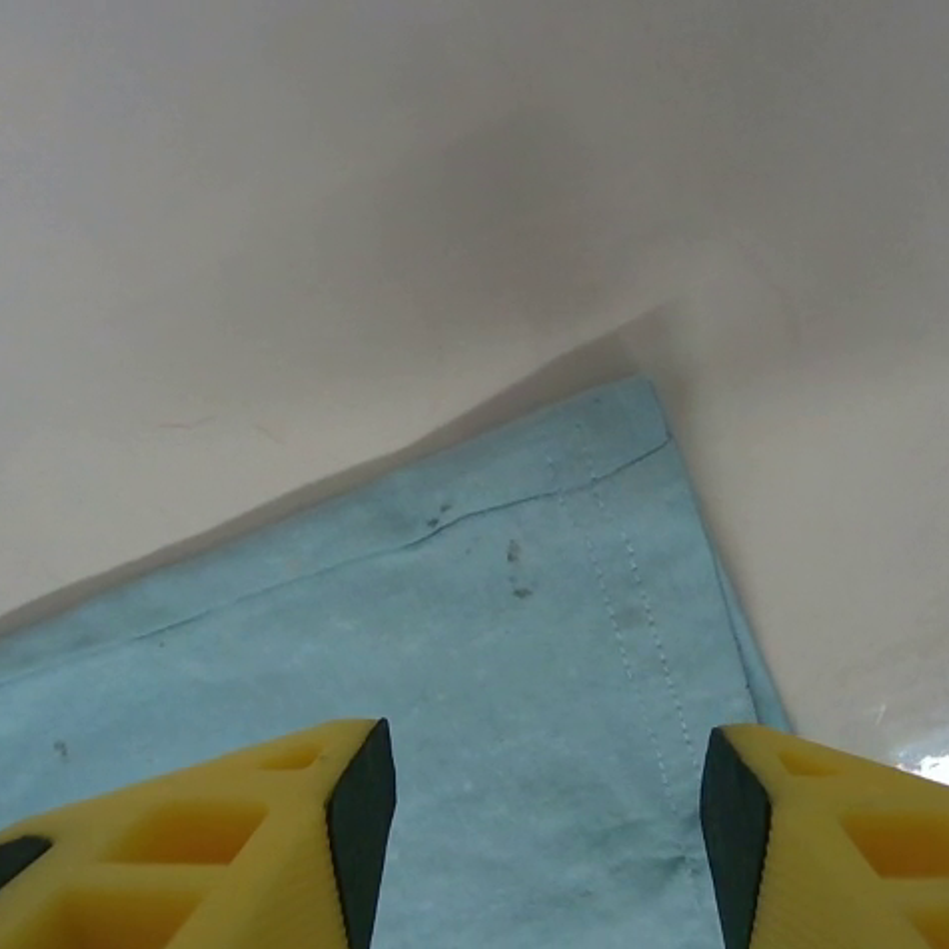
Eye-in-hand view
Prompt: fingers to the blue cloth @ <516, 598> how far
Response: ~55 millimeters

